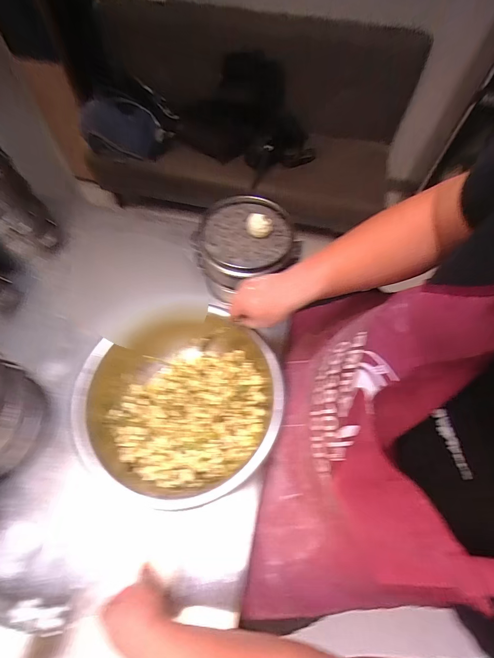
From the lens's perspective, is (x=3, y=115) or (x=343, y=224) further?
(x=343, y=224)

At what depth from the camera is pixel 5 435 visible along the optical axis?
1.605 ft

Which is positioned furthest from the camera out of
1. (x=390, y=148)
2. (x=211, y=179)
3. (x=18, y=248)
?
(x=390, y=148)

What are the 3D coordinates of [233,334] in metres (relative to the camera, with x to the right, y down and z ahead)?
(-0.026, 0.011, 0.603)

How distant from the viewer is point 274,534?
0.505 meters

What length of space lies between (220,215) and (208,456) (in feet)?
1.529

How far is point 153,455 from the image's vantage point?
516 mm

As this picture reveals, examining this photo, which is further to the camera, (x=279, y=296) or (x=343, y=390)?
(x=279, y=296)

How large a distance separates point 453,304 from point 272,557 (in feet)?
1.521

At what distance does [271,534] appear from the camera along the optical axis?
508mm

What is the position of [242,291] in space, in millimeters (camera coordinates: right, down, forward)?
(-7, -52, 450)

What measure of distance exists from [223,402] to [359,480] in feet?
1.071

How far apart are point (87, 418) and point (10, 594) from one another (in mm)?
262

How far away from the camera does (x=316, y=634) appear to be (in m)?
0.491

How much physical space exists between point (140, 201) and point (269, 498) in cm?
199.3

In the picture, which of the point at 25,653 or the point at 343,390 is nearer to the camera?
the point at 343,390

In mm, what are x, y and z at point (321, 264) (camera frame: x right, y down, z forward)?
(99, -86, 424)

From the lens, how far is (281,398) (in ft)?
1.637

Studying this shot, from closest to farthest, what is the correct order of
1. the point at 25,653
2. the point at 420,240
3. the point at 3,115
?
the point at 420,240 → the point at 25,653 → the point at 3,115

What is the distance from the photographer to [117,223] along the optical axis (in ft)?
2.818

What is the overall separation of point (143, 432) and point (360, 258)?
0.434 metres

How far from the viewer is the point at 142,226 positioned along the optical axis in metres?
0.844

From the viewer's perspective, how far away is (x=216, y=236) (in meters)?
0.635
